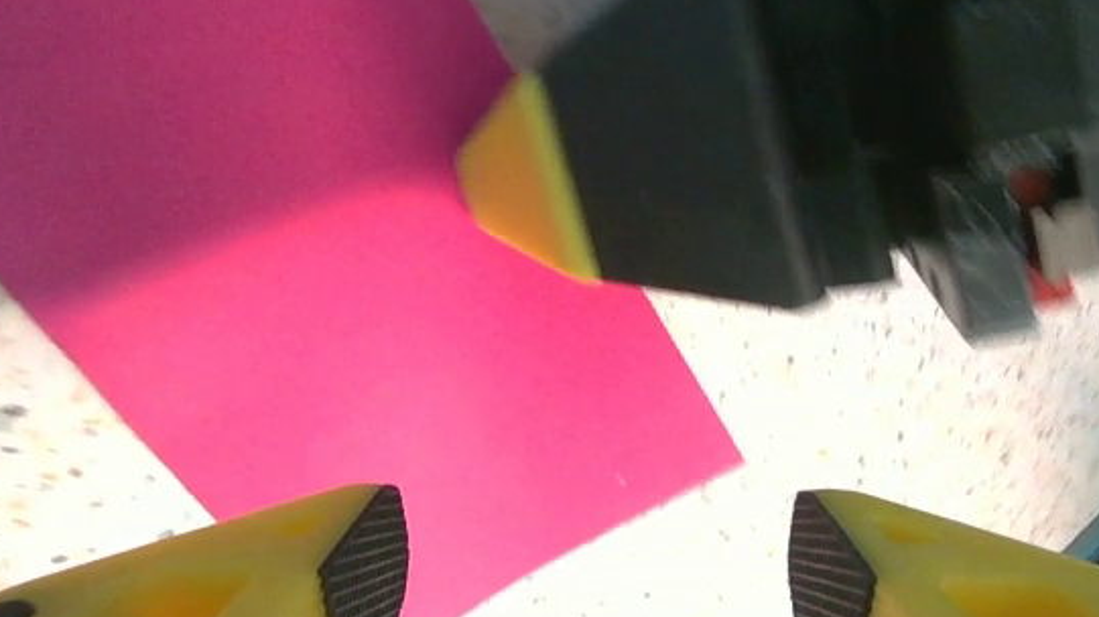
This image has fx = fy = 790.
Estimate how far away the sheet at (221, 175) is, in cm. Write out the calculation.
True size ≈ 10.3 cm
Edges: (13, 299), (479, 22)
Size in the image = √((479 − 13)² + (299 − 22)²) = 542 px
Distance from the camera = focal length × true size / size in the image = 790 × 10.3 / 542 = 15.0 cm
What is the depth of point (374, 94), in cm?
16.4
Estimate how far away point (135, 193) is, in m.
0.144
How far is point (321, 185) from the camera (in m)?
0.160
